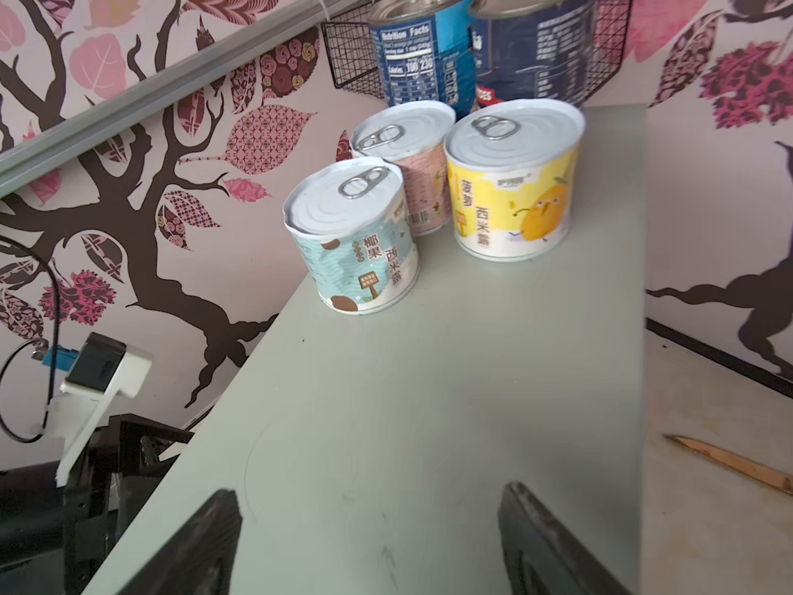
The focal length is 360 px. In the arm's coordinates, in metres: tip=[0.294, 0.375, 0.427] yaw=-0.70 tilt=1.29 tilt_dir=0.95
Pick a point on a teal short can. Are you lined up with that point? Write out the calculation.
Teal short can: at (354, 242)
Going straight down, the gripper lands at: (405, 564)
Error right in the image ≈ -0.006 m
Error up in the image ≈ 0.125 m
Image right, in the arm's axes = (cos(yaw), sin(yaw)) = (cos(-0.70), sin(-0.70)) = (0.765, -0.644)
Image up, in the arm's axes = (-sin(yaw), cos(yaw)) = (0.644, 0.765)
Move = error right × image right + error up × image up = -0.006 × (0.765, -0.644) + 0.125 × (0.644, 0.765) = (0.076, 0.099) m
Goal = tip + move = (0.294, 0.375) + (0.076, 0.099) = (0.370, 0.474) m
Distance to move = √(0.076² + 0.099²) = 0.125 m
Lined up (within 0.02 m)? 0.125 ≥ 0.02, so no
